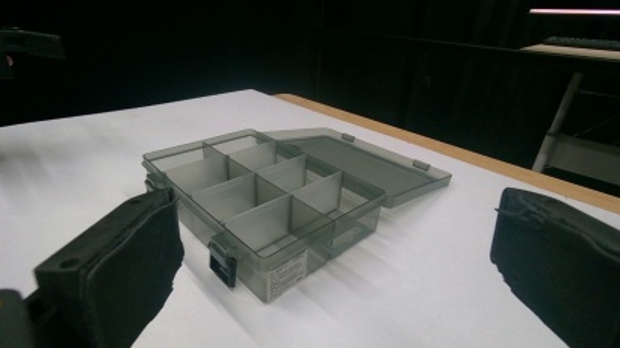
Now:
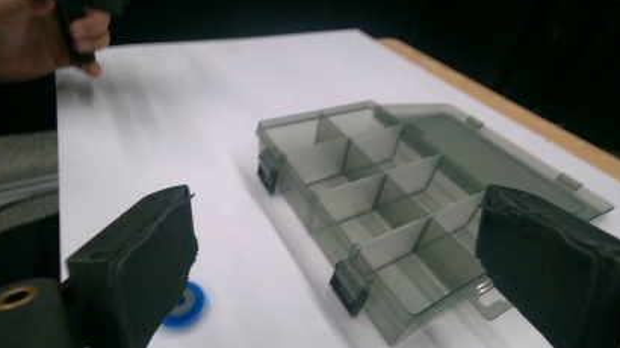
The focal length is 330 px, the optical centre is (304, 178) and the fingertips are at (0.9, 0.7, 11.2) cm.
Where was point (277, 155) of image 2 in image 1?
[158, 174]
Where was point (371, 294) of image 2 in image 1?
[239, 259]
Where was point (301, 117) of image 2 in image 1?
[185, 147]
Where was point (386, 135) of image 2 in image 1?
[262, 150]
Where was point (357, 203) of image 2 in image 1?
[236, 202]
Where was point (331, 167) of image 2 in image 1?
[216, 183]
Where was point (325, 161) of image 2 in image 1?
[209, 176]
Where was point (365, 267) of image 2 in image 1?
[229, 238]
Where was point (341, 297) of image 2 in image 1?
[220, 275]
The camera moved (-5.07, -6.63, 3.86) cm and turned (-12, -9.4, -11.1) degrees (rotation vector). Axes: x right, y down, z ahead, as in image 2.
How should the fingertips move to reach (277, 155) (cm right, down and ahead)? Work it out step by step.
In image 1: (158, 174)
Lens distortion: small
With the camera's turn undone = (158, 174) rotated by (12, 9.4, 11.1) degrees = (225, 84)
Shift in y = 84 − 155 = -71 px
Pixels from centre = 84 − 178 = -94 px
Depth = (focal length × move down − pixels from centre × move ahead) / shift = (330 × (-6.63) − (-94) × 3.86) / (-71) = (-2187.9 − (-362.84)) / (-71) = -1825.06 / (-71) = 25.7 cm
Right of the camera = (x − centre x) × depth / focal length = (277 − 304) × 25.7 / 330 = -2.1 cm
Down from the camera = (y − centre y) × depth / focal length = (155 − 178) × 25.7 / 330 = -1.8 cm
From the fingertips = (right, down, depth) − fingertips = (-2.1, -1.8, 25.7) − (0.9, 0.7, 11.2) = (-3.0, -2.5, 14.5) cm
Would closing now pinch that exact spot? no
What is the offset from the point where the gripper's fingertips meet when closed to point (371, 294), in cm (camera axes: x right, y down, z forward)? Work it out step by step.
In image 1: (239, 259)
Lens distortion: small
With the camera's turn undone = (239, 259) rotated by (12, 9.4, 11.1) degrees = (288, 180)
Shift in y = 180 − 294 = -114 px
Pixels from centre = 180 − 178 = 2 px
Depth = (focal length × move down − pixels from centre × move ahead) / shift = (330 × (-6.63) − 2 × 3.86) / (-114) = (-2187.9 − 7.72) / (-114) = -2195.62 / (-114) = 19.3 cm
Right of the camera = (x − centre x) × depth / focal length = (371 − 304) × 19.3 / 330 = 3.9 cm
Down from the camera = (y − centre y) × depth / focal length = (294 − 178) × 19.3 / 330 = 6.8 cm
From the fingertips = (right, down, depth) − fingertips = (3.9, 6.8, 19.3) − (0.9, 0.7, 11.2) = (3.0, 6.1, 8.1) cm
Would closing now pinch that exact spot? no
